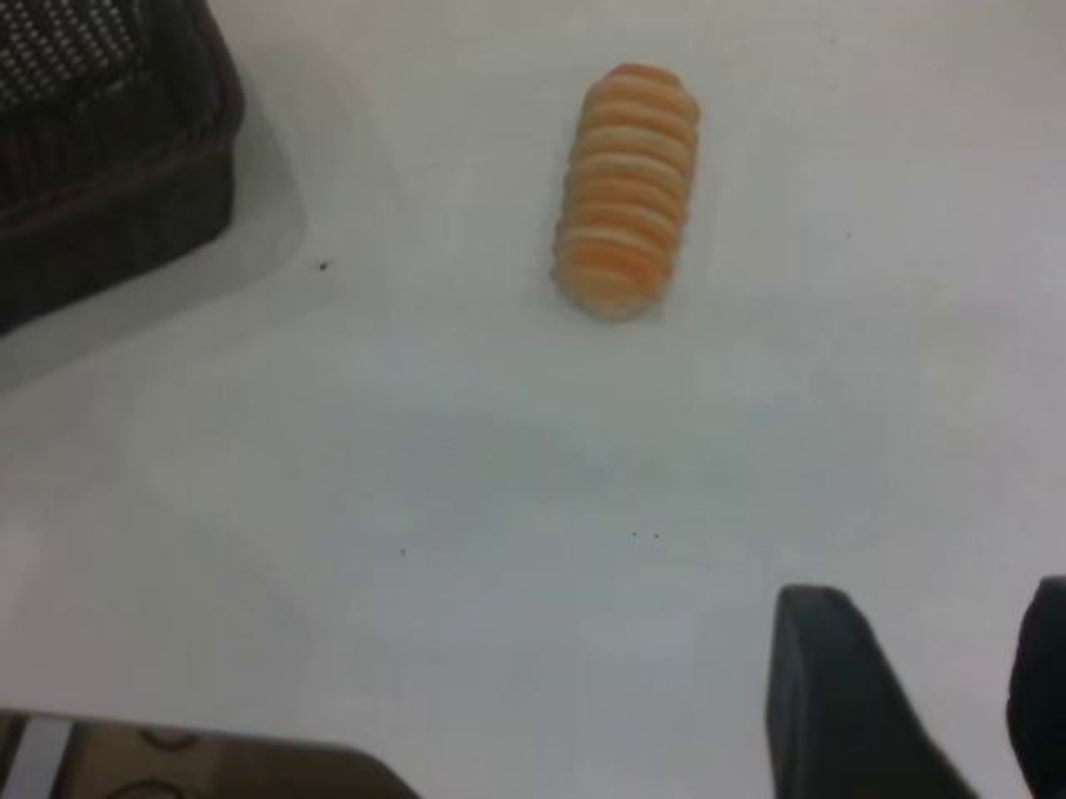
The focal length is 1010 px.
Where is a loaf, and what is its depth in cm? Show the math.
Pixel: (625, 187)
Edge pixels: (565, 181), (689, 202)
Span in the image = sqrt((689 - 565)**2 + (202 - 181)**2) = 126 px
Physical span ~ 6.3 cm
Distance from the camera = focal length * physical span / span in the image = 1010 * 6.3 / 126 = 50.5 cm
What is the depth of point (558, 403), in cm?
48.7
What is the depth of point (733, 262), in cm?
51.4
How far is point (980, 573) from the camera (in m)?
0.430
